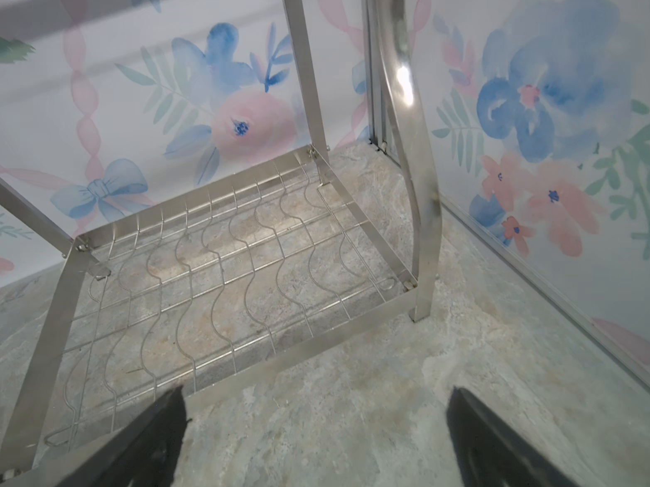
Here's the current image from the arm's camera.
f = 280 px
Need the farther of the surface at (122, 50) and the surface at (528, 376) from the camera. The surface at (122, 50)
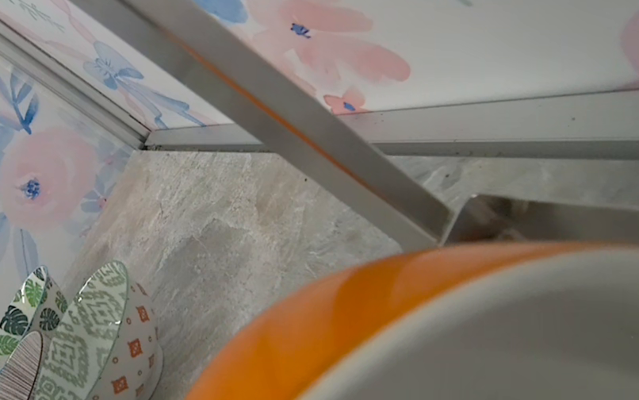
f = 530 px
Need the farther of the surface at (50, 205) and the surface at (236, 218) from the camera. The surface at (50, 205)
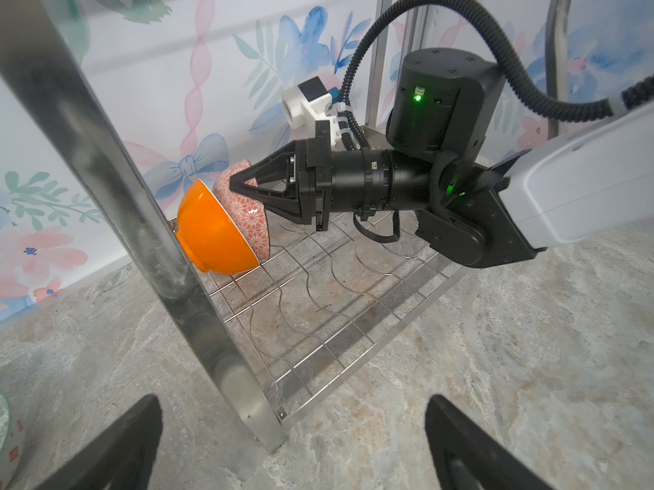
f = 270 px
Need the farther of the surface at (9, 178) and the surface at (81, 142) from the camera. The surface at (9, 178)
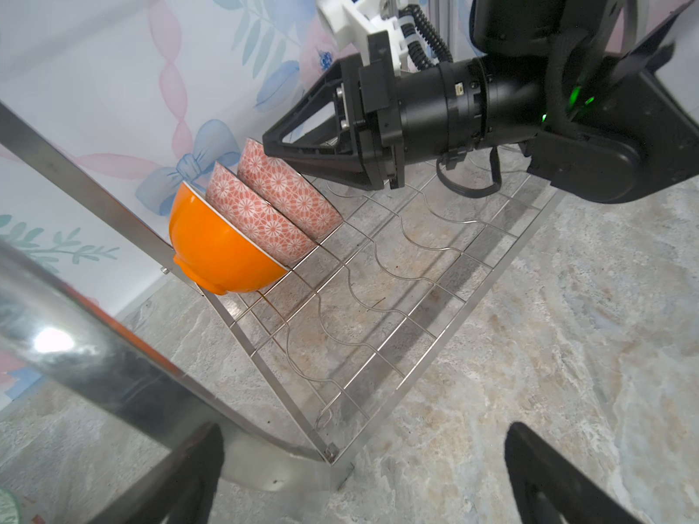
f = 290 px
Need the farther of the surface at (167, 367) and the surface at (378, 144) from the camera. The surface at (378, 144)
